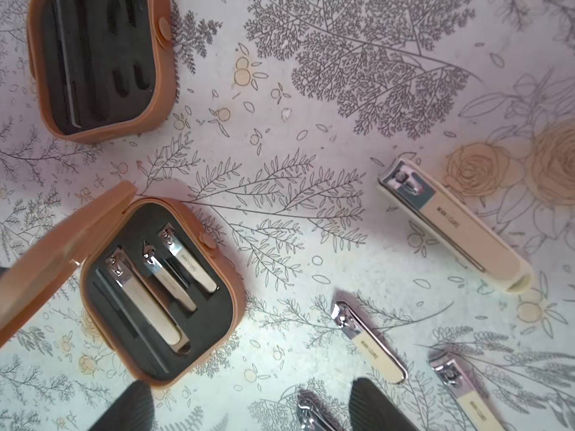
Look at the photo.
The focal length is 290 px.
Q: Pushing it toward the image centre, which direction does the cream-handled clipper located at (447, 367) go: right or left?
(A) left
(B) right
A: A
Q: If you stood behind the camera looking the way it points, which hand would be on the side of the brown case located at (151, 117): left or right?
(A) right
(B) left
A: B
